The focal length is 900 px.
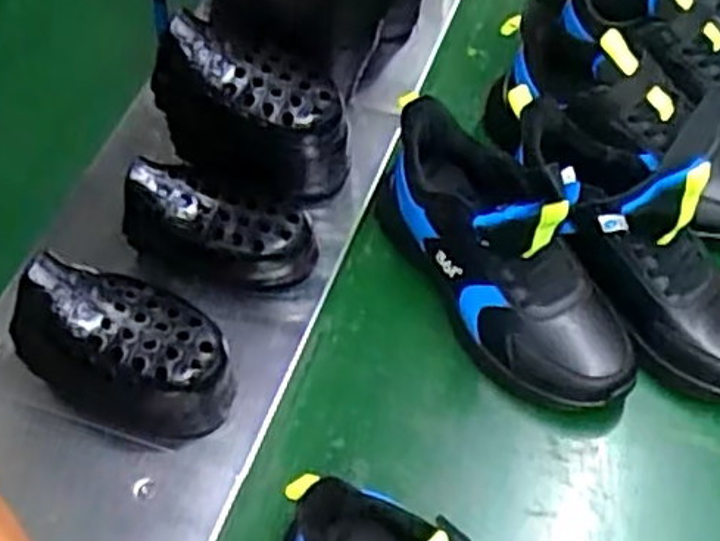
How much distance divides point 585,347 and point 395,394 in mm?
145

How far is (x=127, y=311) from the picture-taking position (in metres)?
0.592

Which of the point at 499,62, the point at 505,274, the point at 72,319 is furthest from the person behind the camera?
the point at 499,62

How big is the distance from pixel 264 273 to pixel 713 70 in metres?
0.401

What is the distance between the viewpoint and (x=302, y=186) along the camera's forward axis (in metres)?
0.744

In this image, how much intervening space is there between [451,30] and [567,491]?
487 millimetres

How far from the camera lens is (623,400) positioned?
25.27 inches

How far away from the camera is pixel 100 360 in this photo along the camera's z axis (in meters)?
0.576

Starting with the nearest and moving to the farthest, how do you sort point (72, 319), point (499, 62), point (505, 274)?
point (72, 319) < point (505, 274) < point (499, 62)

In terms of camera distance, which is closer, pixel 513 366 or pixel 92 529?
pixel 92 529

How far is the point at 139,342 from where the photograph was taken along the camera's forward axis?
0.583m

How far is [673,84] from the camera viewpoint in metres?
0.722

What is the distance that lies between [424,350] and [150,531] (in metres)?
0.238

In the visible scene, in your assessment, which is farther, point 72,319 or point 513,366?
point 513,366

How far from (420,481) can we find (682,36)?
412mm

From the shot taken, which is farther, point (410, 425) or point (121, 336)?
point (410, 425)

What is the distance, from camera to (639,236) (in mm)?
625

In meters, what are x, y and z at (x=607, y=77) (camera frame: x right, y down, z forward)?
(0.198, -0.155, 0.717)

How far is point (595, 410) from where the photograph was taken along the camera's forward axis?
65.6cm

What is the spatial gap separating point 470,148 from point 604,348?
179 mm

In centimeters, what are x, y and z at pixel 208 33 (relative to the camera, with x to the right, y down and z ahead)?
(-11.2, -17.5, 66.7)

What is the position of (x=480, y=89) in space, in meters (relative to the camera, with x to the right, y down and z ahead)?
(0.118, -0.177, 0.880)

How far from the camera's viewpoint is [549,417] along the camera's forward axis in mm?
659
